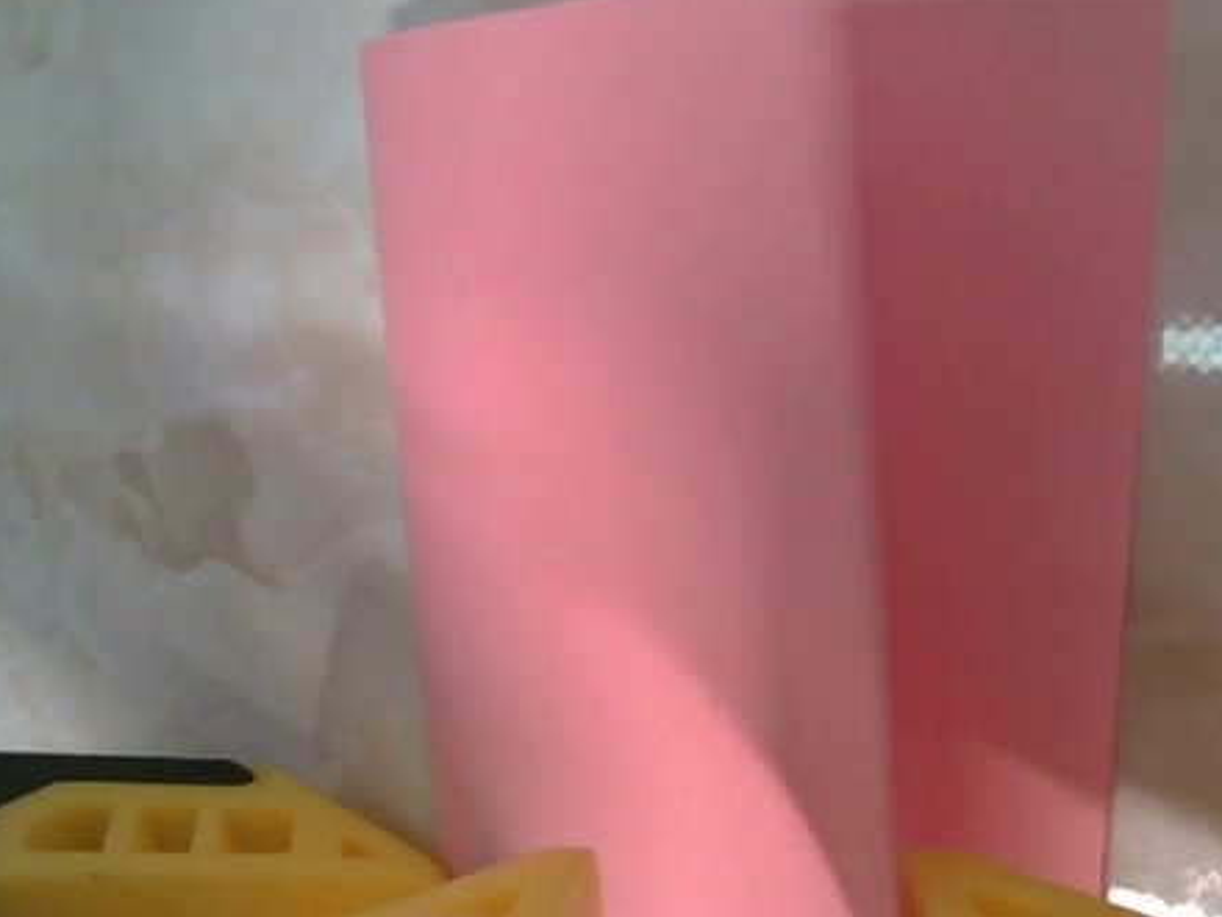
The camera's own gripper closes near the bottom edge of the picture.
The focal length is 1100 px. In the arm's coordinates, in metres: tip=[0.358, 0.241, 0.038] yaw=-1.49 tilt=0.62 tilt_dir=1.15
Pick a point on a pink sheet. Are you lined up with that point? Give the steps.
Pink sheet: at (626, 209)
Spot straight below the gripper: (882, 782)
Offset right in the picture ≈ -0.031 m
Offset up in the picture ≈ 0.061 m
Picture right, in the arm's axes = (cos(yaw), sin(yaw)) = (cos(-1.49), sin(-1.49)) = (0.081, -0.997)
Picture up, in the arm's axes = (-sin(yaw), cos(yaw)) = (0.997, 0.081)
Move = offset right × picture right + offset up × picture up = -0.031 × (0.081, -0.997) + 0.061 × (0.997, 0.081) = (0.058, 0.036) m
New position = tip + move = (0.358, 0.241) + (0.058, 0.036) = (0.416, 0.277) m
Distance to move = √(0.058² + 0.036²) = 0.068 m
Lined up (within 0.02 m)? 0.068 ≥ 0.02, so no
